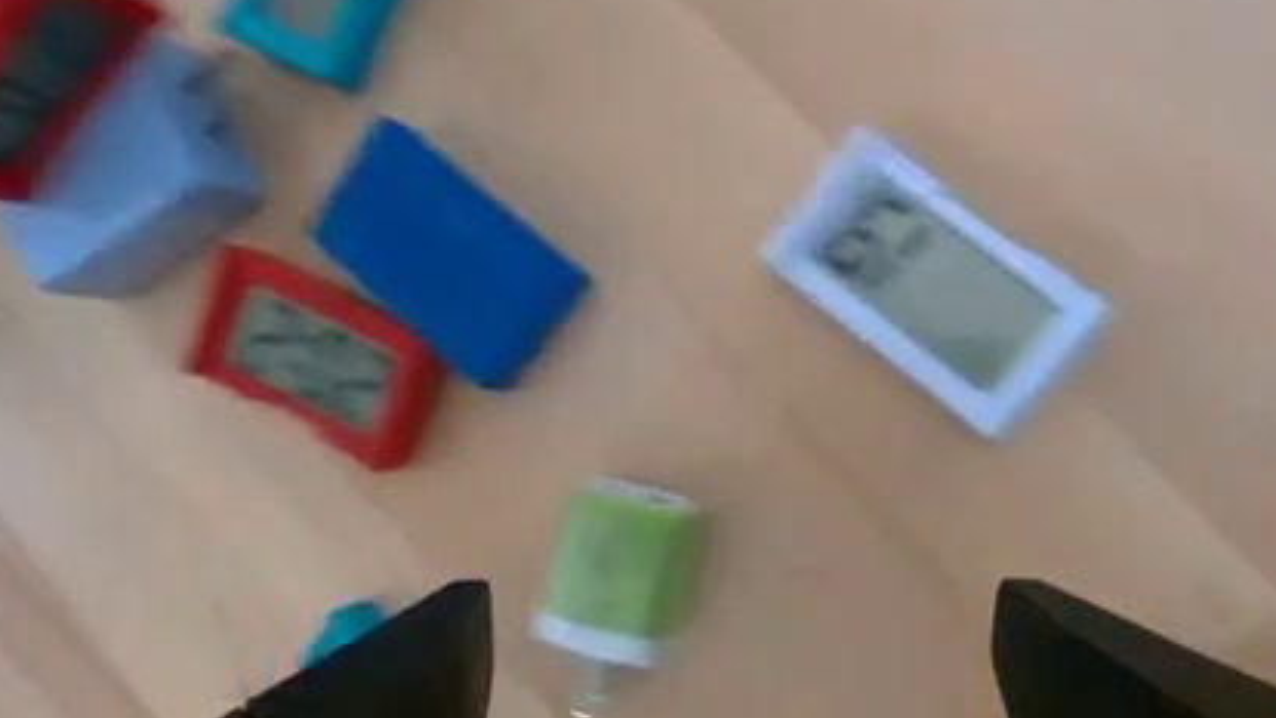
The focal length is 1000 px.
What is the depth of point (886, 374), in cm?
22.3
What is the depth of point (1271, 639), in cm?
20.5
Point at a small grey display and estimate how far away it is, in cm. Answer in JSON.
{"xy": [303, 352], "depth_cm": 24.8}
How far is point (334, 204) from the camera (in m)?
0.238
